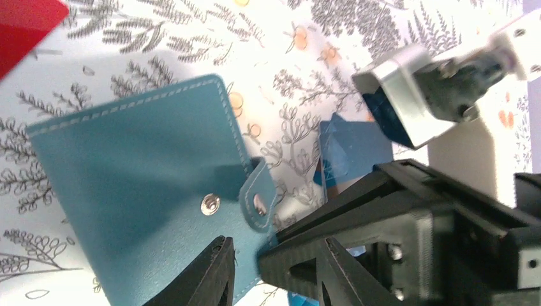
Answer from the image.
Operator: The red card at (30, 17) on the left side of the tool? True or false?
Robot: True.
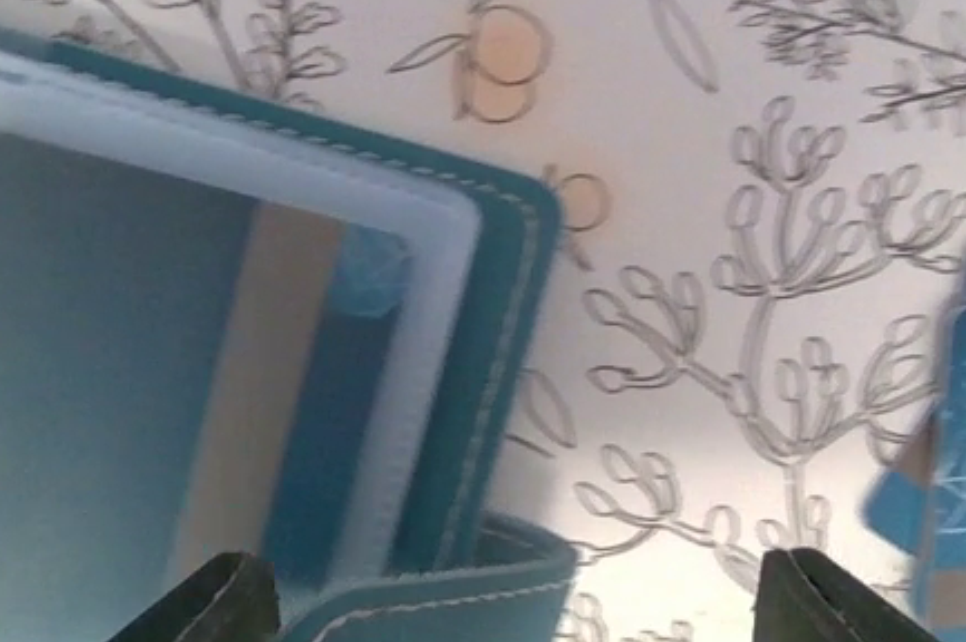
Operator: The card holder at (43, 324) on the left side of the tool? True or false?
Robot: True.
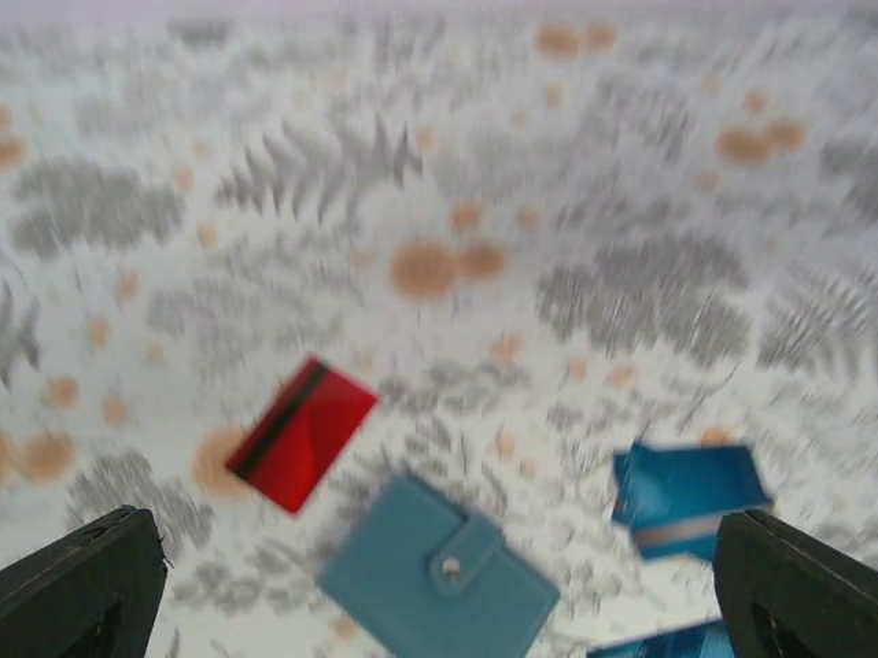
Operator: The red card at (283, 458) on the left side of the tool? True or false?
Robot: True.
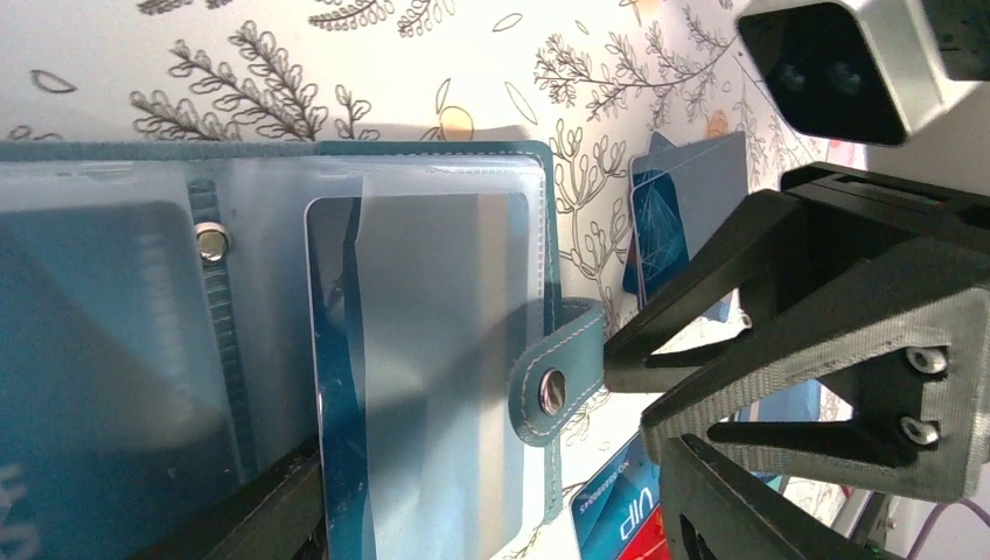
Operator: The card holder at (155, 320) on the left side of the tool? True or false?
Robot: True.
